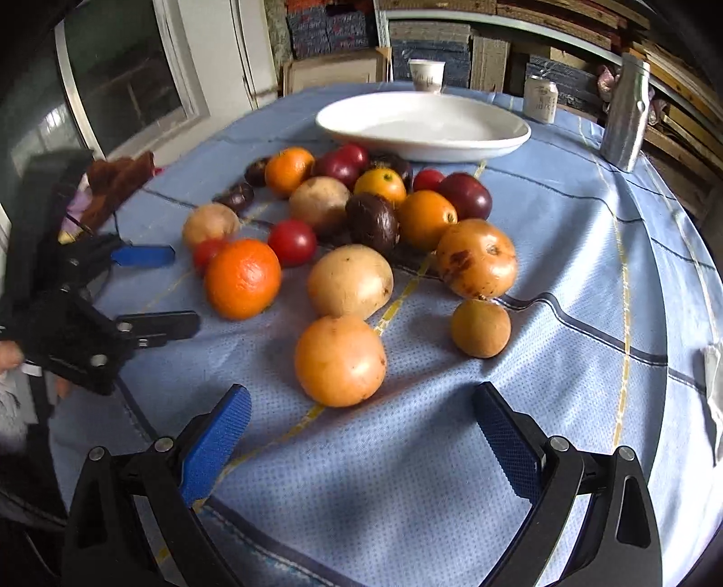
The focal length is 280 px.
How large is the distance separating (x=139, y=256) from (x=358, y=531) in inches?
10.01

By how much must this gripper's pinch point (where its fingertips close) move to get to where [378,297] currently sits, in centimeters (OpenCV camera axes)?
(0.6, -4.2, 0.4)

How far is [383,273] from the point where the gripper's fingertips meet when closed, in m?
0.054

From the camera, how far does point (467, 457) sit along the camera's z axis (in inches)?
3.81

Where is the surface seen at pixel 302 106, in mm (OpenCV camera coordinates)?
(-128, -426, 465)

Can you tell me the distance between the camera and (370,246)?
15.1 centimetres

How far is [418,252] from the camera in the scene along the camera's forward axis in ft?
0.562

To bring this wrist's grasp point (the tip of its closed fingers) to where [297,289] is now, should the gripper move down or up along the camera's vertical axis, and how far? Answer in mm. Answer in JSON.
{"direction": "up", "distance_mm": 48}

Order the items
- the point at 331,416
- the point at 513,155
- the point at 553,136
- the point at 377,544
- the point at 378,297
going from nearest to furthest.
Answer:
the point at 377,544 → the point at 331,416 → the point at 378,297 → the point at 513,155 → the point at 553,136

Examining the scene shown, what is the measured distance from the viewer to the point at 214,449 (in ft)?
0.241

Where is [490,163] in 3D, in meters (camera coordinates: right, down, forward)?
(0.132, -0.152, 0.241)

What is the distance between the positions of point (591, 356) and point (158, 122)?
162.6 centimetres

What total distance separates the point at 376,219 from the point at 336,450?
0.378 feet

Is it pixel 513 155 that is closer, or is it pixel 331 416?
pixel 331 416

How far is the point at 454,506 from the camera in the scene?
0.277 ft

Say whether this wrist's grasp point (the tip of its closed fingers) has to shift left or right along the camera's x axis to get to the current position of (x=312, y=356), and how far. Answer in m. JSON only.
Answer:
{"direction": "left", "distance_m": 0.021}

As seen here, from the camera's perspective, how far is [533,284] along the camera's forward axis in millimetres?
147

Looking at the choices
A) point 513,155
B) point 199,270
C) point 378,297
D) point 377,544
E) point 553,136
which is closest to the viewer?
point 377,544

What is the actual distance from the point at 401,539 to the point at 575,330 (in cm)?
13.9

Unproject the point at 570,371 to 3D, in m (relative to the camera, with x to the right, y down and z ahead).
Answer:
(0.108, 0.033, 0.113)

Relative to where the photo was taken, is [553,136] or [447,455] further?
[553,136]

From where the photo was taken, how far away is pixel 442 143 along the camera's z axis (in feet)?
0.624

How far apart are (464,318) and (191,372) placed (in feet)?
0.469

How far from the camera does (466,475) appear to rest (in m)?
0.092

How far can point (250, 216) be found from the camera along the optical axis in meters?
0.224

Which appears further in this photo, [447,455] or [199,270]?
[199,270]

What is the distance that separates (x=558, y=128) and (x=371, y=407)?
57.6cm
